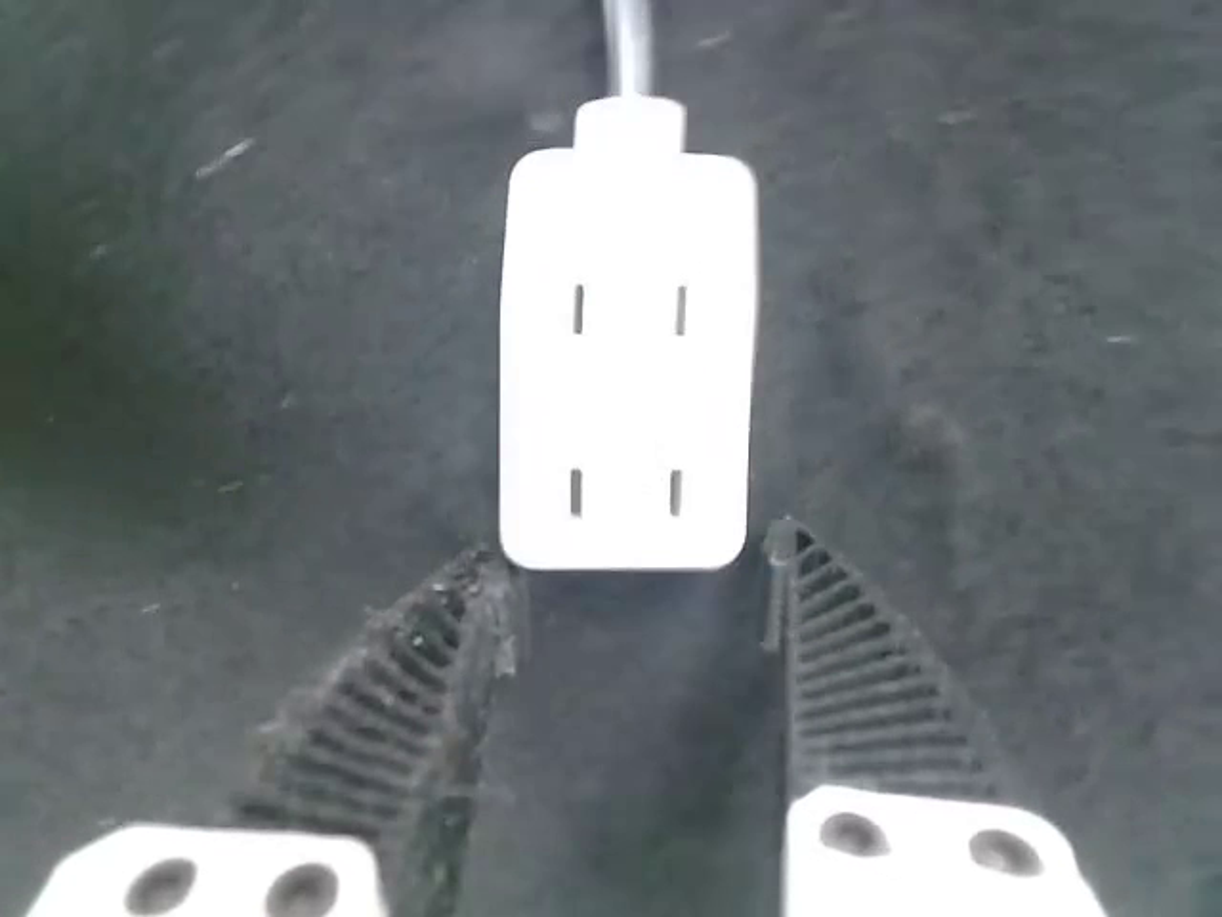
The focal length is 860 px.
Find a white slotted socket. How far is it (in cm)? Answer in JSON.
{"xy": [631, 281], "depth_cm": 10.4}
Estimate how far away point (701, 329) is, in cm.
10.5
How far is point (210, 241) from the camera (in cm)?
11.6
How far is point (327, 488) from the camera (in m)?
0.122
